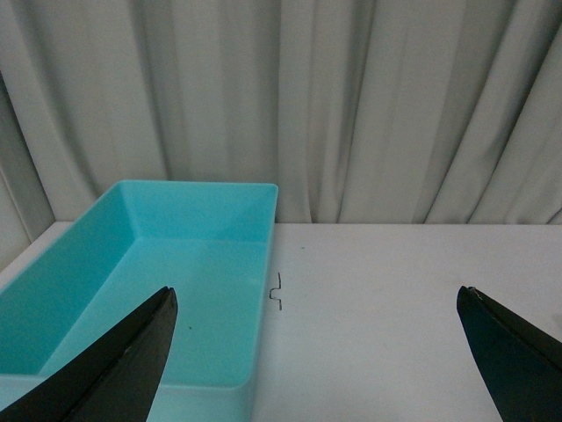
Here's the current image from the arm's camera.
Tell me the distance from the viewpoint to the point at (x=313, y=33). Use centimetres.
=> 44.4
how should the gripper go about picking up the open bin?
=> pinch one of its side walls
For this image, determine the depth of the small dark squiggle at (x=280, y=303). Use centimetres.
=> 45.2
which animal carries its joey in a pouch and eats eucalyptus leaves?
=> a koala
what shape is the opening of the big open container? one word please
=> rectangular
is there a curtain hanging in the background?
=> yes, a pale grey one
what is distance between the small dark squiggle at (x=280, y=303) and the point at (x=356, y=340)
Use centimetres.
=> 10.6
